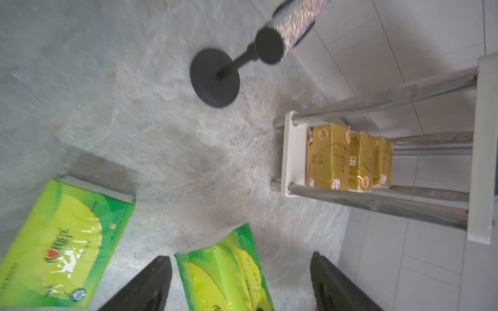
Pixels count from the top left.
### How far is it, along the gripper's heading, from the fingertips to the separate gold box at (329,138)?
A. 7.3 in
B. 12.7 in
B

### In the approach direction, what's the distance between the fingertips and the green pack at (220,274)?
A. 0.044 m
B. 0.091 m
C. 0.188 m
A

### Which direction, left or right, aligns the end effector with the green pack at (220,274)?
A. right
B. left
B

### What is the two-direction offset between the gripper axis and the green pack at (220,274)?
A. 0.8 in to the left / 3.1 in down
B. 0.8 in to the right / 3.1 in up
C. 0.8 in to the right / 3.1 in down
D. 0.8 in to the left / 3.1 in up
A

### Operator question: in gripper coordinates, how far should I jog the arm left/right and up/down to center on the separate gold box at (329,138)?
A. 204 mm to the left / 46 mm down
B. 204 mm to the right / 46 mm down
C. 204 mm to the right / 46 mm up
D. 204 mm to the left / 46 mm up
B

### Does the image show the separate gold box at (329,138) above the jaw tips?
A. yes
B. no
A

